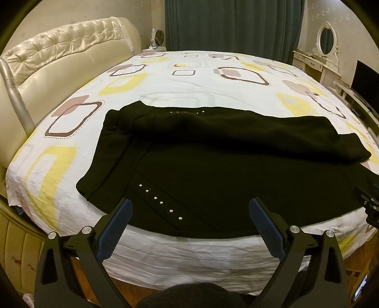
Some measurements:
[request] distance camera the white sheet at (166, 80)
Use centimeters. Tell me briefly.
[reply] 54.1 cm or so.
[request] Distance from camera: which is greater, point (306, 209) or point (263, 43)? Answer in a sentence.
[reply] Point (263, 43) is deeper.
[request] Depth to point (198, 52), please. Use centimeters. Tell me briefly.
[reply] Somewhere near 112.1 cm.
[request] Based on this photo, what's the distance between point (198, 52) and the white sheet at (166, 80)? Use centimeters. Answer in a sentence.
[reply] The distance is about 91.2 cm.
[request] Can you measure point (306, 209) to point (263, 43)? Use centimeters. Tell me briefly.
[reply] Looks like 326.7 cm.
